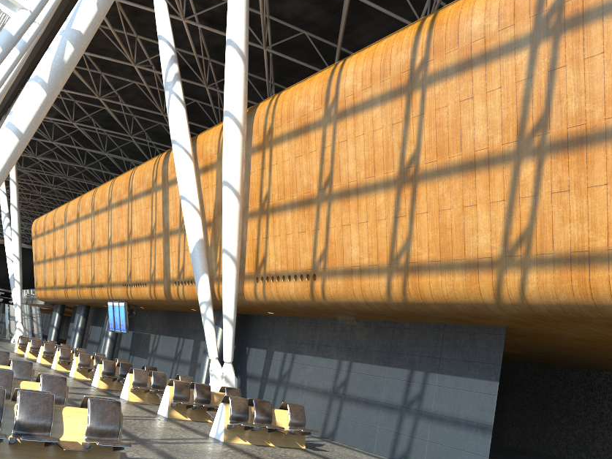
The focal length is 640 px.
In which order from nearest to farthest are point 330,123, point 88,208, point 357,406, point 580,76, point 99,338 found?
point 580,76 < point 330,123 < point 357,406 < point 88,208 < point 99,338

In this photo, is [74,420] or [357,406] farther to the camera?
[357,406]

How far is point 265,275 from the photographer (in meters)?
16.3

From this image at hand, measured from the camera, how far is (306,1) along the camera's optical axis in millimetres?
30322

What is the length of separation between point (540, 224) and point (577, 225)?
0.60 meters

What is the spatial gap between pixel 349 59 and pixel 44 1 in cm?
882

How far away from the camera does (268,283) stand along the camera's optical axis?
1613cm

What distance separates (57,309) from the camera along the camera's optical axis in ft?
134

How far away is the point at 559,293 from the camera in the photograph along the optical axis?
9.03 metres

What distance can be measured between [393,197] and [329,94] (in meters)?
3.10

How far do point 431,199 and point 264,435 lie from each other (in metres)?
5.70

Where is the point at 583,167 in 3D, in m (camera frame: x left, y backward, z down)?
(-3.77, -8.77, -0.84)

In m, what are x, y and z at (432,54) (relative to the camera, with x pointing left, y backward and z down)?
(-2.16, -11.33, -2.96)

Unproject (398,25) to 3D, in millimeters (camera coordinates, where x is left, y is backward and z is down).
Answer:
(-4316, -31161, -9440)

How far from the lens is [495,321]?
1135 centimetres

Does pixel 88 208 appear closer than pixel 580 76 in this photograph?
No

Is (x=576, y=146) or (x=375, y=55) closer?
(x=576, y=146)

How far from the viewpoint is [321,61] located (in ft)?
118

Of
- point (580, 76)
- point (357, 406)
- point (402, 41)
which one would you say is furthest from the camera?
point (357, 406)

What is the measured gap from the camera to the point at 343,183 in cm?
1348

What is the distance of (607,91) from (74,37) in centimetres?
1084

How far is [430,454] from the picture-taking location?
1256cm

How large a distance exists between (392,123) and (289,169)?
3739 millimetres
